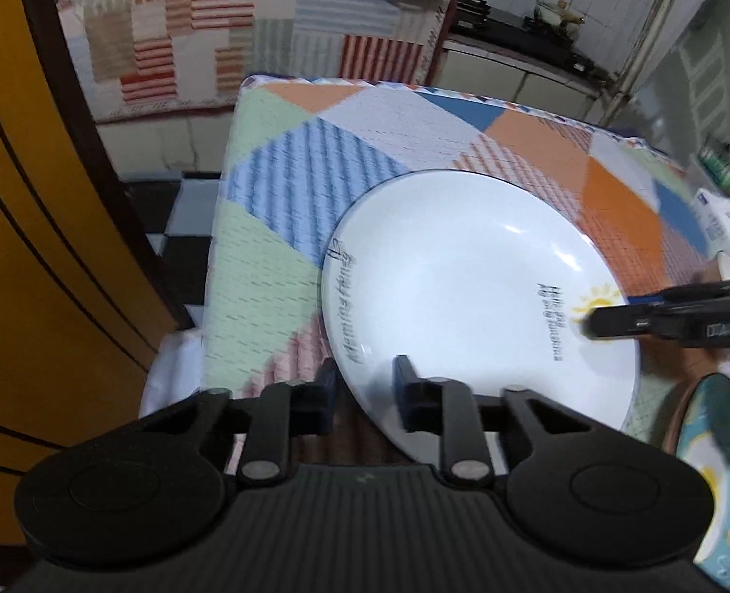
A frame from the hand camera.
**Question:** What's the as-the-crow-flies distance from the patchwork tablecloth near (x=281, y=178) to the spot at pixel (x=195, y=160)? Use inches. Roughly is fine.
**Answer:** 44

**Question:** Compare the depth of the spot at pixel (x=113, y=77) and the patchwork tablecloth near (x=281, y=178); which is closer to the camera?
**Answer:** patchwork tablecloth near (x=281, y=178)

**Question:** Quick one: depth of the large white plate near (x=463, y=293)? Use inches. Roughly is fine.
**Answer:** 8

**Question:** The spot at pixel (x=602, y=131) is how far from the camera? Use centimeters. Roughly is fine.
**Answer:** 43

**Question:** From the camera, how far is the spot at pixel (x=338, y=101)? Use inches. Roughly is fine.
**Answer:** 12

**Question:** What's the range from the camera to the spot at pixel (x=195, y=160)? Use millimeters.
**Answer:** 1124

